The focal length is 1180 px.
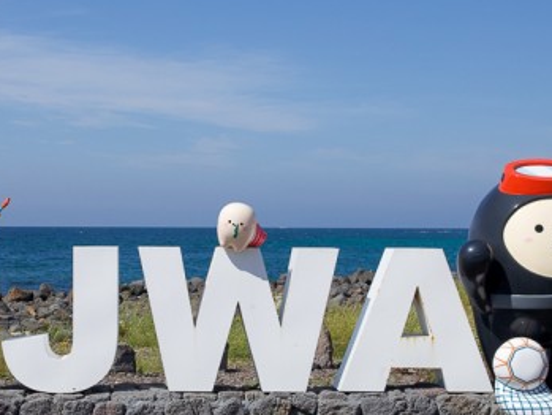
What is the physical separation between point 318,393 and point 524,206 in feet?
7.09

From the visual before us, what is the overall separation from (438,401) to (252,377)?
2.91 m

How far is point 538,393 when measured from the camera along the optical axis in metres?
9.11

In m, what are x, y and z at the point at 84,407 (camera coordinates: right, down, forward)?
(-1.49, 1.56, 9.09)

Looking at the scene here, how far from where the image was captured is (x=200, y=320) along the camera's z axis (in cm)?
942

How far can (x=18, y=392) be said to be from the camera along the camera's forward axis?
931 cm

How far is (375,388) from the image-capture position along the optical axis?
30.9ft

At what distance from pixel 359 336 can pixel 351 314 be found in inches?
322

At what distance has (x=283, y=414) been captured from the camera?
922 centimetres

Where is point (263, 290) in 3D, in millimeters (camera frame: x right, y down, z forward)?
(-108, 671, 9520)

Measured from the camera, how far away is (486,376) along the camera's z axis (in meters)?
9.52

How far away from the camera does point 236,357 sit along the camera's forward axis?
13553 mm

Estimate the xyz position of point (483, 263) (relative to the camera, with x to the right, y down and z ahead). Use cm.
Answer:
(158, 43, 922)

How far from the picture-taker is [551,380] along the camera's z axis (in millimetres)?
9686

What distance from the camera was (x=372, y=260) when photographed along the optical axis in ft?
234
